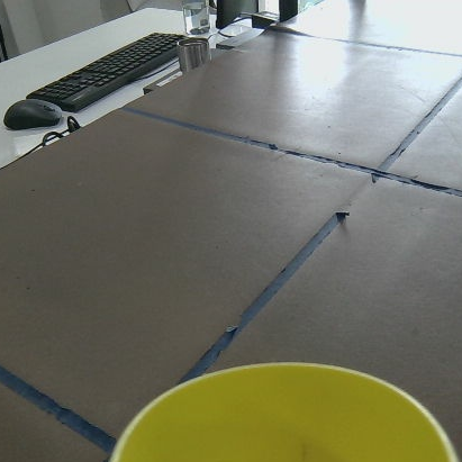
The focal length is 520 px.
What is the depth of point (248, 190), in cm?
56.1
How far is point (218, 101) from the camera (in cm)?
75.6
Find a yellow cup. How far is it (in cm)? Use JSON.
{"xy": [268, 450], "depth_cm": 16.2}
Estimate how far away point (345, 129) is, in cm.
65.5
